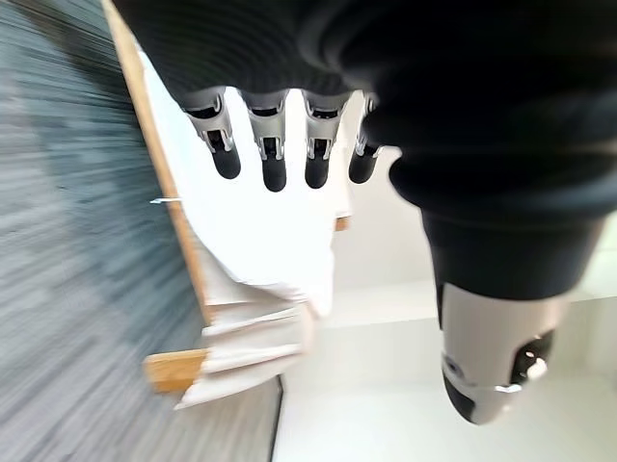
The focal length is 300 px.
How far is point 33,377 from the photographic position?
0.567 metres

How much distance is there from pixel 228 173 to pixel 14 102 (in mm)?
761

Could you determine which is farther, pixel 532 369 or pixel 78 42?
pixel 78 42

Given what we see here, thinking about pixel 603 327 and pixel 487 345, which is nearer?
pixel 487 345

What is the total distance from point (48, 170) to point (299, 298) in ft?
2.056

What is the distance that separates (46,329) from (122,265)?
0.255 meters

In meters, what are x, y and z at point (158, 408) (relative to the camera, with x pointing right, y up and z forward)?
(-0.456, -0.468, 0.883)

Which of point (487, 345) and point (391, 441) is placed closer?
point (487, 345)

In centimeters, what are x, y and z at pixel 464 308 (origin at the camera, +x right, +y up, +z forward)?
(3.5, -1.4, 7.0)

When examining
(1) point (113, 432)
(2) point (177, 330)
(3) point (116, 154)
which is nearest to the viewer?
(1) point (113, 432)

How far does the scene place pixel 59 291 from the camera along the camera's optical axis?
64.6 centimetres

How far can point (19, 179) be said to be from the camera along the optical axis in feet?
1.957

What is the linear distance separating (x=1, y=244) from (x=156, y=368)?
1.592 feet

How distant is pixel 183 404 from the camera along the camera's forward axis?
0.844 metres

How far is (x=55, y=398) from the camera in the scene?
601mm

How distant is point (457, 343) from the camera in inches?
3.00

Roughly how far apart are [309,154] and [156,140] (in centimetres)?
65.0

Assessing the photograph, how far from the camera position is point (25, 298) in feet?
1.891

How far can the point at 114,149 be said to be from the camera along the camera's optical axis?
34.25 inches

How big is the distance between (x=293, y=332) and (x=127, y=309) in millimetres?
458

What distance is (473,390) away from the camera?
0.080 meters

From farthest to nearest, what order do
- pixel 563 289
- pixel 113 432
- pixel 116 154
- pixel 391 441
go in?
pixel 391 441 > pixel 116 154 > pixel 113 432 > pixel 563 289

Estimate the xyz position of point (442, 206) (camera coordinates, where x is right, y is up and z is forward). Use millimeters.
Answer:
(26, 8, 61)
